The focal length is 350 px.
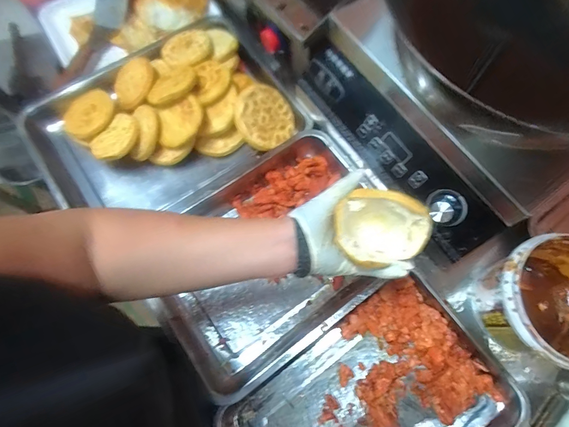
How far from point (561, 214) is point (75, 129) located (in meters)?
0.908

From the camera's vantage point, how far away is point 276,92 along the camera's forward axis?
26.77 inches

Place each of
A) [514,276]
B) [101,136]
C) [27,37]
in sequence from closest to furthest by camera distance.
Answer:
[514,276] < [101,136] < [27,37]

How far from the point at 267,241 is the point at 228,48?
20.74 inches

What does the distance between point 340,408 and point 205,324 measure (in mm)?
245

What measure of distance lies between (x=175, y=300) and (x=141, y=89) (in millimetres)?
407

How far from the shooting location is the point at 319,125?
67.6cm

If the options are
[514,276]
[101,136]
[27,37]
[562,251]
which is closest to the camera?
[514,276]

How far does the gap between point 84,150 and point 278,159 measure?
1.245ft

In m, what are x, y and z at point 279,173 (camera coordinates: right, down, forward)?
(-0.009, -0.073, 0.648)

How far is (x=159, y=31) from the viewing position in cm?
80.1

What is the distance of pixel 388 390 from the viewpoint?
0.530 m

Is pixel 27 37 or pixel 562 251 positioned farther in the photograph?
pixel 27 37

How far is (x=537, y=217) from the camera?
0.592 m

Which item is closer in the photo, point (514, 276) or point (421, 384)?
point (514, 276)

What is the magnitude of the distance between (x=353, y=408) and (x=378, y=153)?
1.299 ft

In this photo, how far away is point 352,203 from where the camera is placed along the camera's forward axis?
424 millimetres

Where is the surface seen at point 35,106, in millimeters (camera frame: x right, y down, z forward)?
(-503, -216, 749)

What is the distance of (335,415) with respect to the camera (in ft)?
1.738

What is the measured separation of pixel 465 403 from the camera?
511mm

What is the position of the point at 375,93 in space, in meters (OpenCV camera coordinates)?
(0.142, -0.186, 0.541)

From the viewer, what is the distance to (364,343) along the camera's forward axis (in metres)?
0.563

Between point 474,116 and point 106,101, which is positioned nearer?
point 474,116
